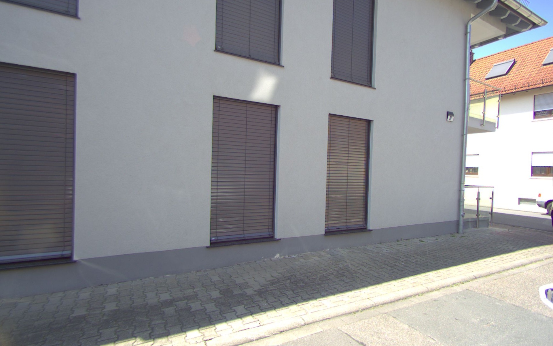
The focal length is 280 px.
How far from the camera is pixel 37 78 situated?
3.38m

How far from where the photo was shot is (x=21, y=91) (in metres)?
3.28

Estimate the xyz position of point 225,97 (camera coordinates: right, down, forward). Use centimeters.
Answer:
(-84, -118, 449)

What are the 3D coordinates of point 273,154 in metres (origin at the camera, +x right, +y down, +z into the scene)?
(-0.08, -0.34, 4.87)

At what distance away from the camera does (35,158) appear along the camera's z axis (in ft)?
11.1

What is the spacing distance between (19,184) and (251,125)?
3.06 metres

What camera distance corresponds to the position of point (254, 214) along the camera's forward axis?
4.78 metres

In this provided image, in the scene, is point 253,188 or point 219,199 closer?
point 219,199

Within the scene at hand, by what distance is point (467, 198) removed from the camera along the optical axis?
1836cm

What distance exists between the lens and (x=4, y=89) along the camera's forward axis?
10.6 feet

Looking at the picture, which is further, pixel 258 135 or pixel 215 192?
pixel 258 135

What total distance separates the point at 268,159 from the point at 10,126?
337 centimetres

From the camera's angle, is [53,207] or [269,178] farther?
[269,178]

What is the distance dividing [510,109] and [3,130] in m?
21.3

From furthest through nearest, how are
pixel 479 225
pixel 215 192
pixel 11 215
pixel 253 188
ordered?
pixel 479 225 > pixel 253 188 > pixel 215 192 > pixel 11 215

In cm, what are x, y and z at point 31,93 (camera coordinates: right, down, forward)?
(-293, -93, 336)

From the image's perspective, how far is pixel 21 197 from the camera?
11.0 feet

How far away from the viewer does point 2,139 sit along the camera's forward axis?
3.24m

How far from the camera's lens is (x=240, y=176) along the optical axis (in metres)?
4.68

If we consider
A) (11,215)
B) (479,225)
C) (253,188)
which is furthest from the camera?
(479,225)

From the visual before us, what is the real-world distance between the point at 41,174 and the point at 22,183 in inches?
8.2

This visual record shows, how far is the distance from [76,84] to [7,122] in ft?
2.72

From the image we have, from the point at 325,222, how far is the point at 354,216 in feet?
2.66
